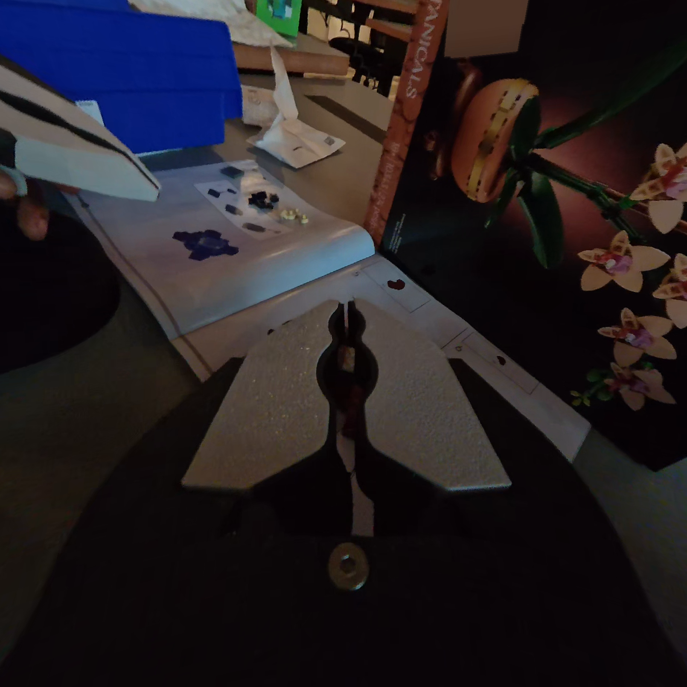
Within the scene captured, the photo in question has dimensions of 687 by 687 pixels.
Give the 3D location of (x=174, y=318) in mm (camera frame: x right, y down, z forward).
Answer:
(-98, -16, 201)

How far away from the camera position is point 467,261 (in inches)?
9.19

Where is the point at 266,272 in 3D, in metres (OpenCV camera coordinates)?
(-0.054, -0.051, 0.240)

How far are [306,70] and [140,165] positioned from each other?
2.096ft

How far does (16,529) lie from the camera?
132 millimetres

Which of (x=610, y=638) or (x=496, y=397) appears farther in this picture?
(x=496, y=397)

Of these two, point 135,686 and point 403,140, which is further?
point 403,140

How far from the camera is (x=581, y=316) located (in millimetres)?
191

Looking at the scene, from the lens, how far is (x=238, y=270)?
23.4 cm

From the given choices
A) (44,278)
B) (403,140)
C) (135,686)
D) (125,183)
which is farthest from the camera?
(403,140)

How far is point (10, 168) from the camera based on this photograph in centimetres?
15.5

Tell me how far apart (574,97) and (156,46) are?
0.305m

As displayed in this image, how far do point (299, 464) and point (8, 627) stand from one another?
5.02 inches

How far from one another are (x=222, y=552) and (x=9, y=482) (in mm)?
146

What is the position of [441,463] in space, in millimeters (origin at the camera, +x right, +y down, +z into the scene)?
(19, 23, 69)

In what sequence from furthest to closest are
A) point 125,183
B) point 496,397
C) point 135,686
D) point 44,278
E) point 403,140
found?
point 403,140, point 44,278, point 125,183, point 496,397, point 135,686

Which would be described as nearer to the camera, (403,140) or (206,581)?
(206,581)

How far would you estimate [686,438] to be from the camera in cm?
17.7

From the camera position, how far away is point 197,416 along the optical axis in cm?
7.9

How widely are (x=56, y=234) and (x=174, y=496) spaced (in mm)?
235

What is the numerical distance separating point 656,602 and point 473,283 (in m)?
0.184

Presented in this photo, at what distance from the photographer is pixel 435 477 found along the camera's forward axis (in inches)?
2.60

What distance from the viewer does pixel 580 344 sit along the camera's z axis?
0.198 m
